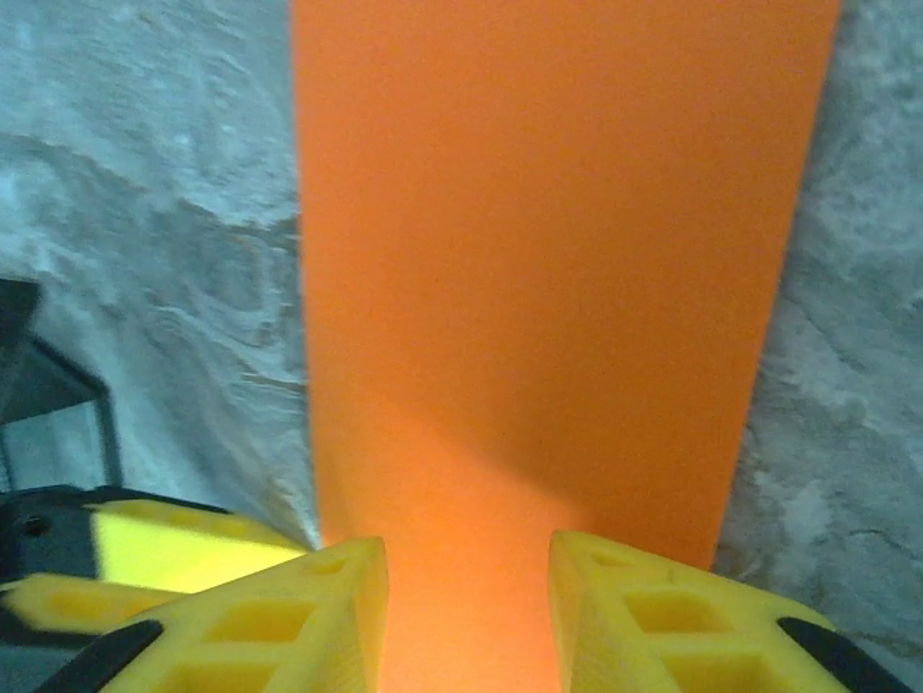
fingers to the paper near 550,246 how far
(in cm) Leave out the unit. -> 5.4
